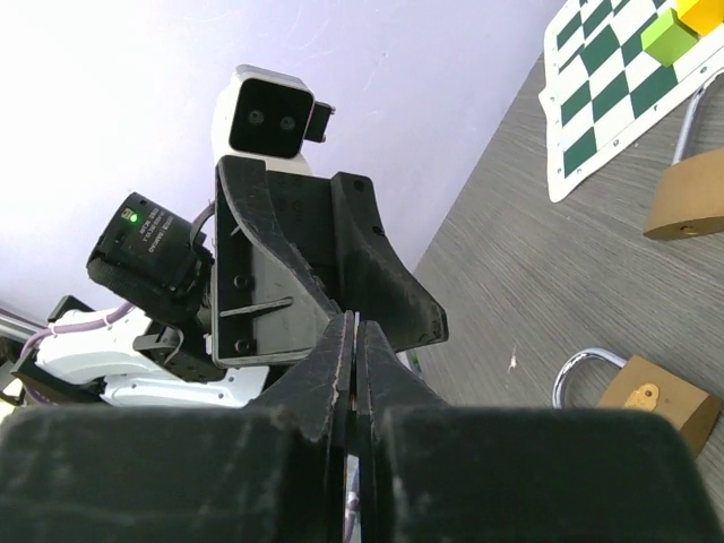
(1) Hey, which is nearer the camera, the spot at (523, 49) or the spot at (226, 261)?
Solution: The spot at (226, 261).
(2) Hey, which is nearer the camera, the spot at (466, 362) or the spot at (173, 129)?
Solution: The spot at (466, 362).
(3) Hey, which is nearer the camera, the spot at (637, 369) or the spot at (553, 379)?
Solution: The spot at (637, 369).
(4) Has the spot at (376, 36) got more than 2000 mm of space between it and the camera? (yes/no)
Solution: No.
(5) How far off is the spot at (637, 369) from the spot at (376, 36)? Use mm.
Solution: 544 mm.
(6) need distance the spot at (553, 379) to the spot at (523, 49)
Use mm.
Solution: 505 mm.
